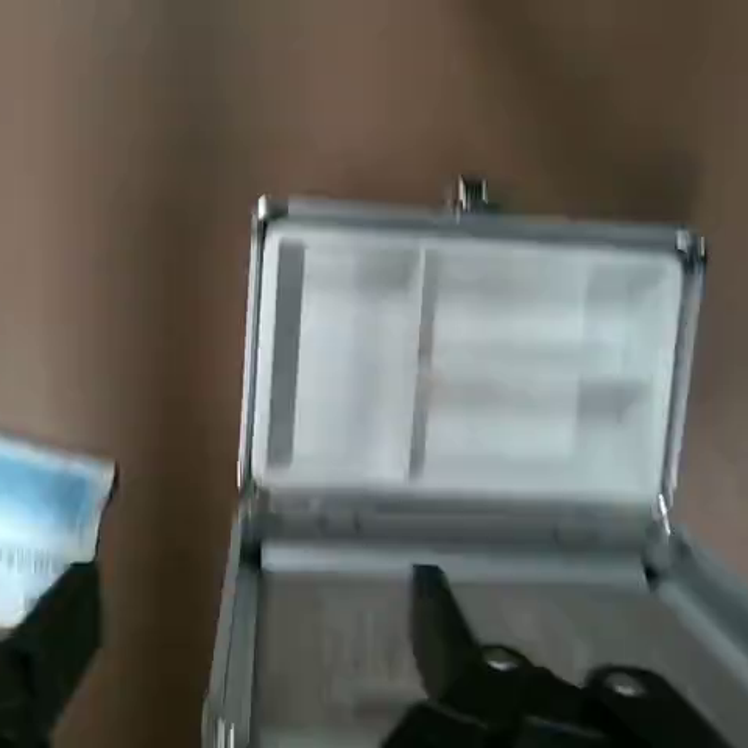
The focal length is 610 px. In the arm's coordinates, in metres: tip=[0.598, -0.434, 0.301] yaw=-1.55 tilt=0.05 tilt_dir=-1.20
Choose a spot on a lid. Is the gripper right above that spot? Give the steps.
Lid: pixel (449, 357)
Spot straight below the gripper: (265, 437)
Offset right in the picture ≈ 0.107 m
Offset up in the picture ≈ 0.043 m
Picture right, in the arm's axes = (cos(yaw), sin(yaw)) = (cos(-1.55), sin(-1.55)) = (0.021, -1.000)
Picture up, in the arm's axes = (-sin(yaw), cos(yaw)) = (1.000, 0.021)
Move = offset right * picture right + offset up * picture up = 0.107 * (0.021, -1.000) + 0.043 * (1.000, 0.021) = (0.045, -0.106) m
New position = tip + move = (0.598, -0.434) + (0.045, -0.106) = (0.643, -0.540) m
Length of the move = sqrt(0.045^2 + (-0.106)^2) = 0.115 m
Lined up (within 0.02 m)? 0.115 >= 0.02, so no
